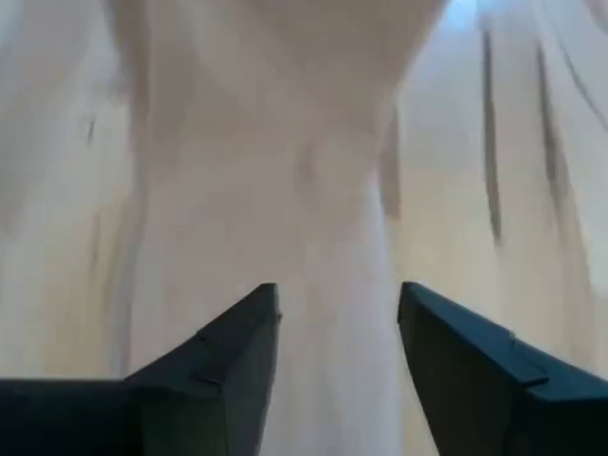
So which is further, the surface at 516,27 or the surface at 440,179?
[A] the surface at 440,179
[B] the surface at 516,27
[B]
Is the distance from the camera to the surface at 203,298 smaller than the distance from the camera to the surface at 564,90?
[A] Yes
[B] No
[A]
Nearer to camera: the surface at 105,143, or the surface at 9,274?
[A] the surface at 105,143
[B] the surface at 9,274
[B]
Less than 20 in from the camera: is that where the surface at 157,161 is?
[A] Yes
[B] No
[A]
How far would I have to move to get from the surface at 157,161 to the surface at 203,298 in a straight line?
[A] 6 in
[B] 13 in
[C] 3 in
[C]
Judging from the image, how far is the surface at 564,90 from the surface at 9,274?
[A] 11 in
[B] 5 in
[A]
